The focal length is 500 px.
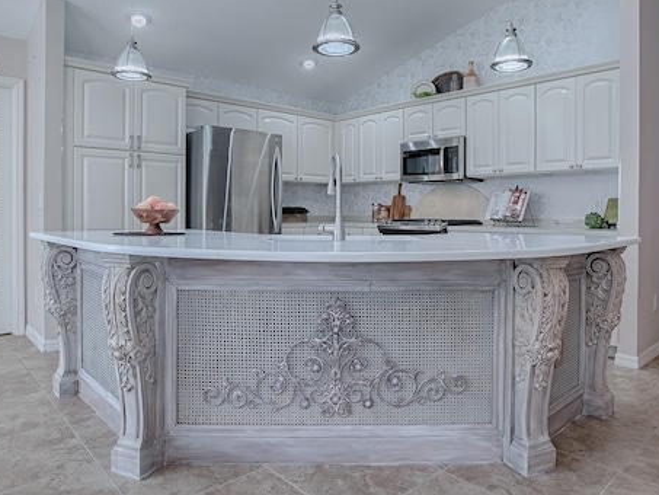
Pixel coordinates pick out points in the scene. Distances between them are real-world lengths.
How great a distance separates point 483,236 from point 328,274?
1.03 m

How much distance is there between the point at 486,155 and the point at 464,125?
0.38m

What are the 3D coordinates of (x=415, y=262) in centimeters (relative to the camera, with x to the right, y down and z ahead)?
(32, 5, 187)

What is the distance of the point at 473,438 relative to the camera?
2.03 m

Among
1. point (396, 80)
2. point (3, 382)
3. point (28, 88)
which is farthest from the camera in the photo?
point (396, 80)

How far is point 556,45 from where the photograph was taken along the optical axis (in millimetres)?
4251

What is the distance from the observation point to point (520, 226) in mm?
4429

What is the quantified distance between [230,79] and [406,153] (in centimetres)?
206

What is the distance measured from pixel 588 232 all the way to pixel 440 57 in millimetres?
2569

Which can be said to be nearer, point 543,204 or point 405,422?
point 405,422

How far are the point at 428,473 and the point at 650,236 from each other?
8.28 ft

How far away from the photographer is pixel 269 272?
193 cm

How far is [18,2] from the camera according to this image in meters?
3.55

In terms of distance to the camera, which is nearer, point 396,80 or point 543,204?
point 543,204

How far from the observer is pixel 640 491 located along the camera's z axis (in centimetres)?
182

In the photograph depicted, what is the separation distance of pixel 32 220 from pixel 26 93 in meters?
1.04

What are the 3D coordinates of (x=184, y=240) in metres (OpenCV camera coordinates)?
(-0.64, -0.03, 2.25)

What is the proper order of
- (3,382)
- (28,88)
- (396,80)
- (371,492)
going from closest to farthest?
1. (371,492)
2. (3,382)
3. (28,88)
4. (396,80)

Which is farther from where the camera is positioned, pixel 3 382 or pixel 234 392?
pixel 3 382

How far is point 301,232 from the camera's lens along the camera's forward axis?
547 cm

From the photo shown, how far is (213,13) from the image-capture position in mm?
4095

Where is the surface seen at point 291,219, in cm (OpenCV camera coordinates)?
(-42, -33, 564)

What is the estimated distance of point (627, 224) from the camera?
322 cm
